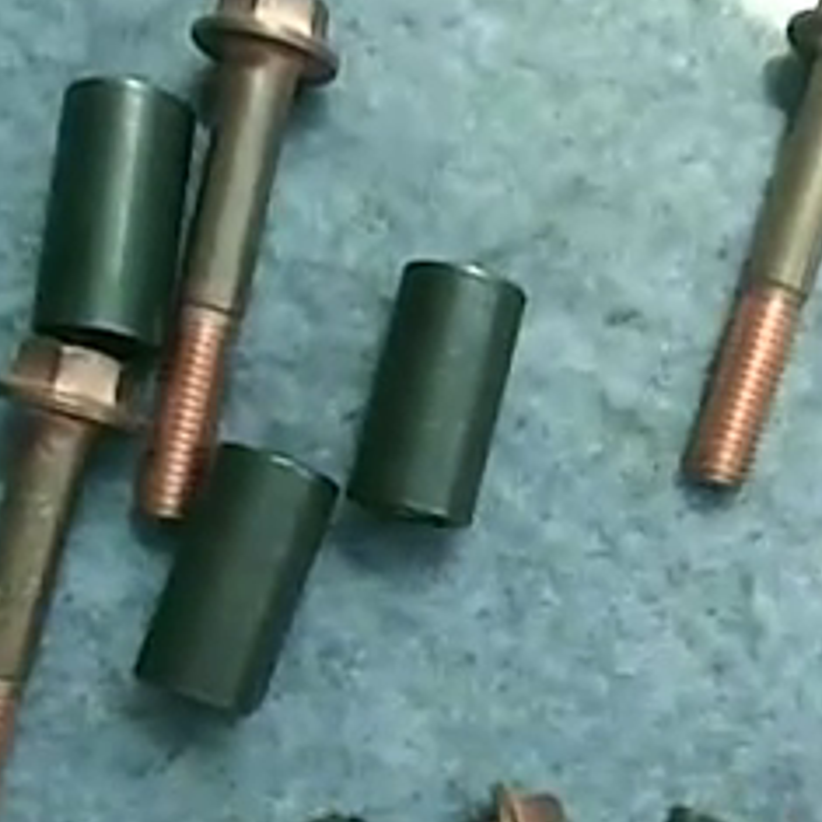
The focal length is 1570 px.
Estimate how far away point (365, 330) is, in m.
0.23
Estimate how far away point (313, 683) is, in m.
0.22
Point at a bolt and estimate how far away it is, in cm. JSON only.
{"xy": [799, 222], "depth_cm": 22.2}
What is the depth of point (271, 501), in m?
0.21
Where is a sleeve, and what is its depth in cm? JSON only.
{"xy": [243, 575], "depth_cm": 20.6}
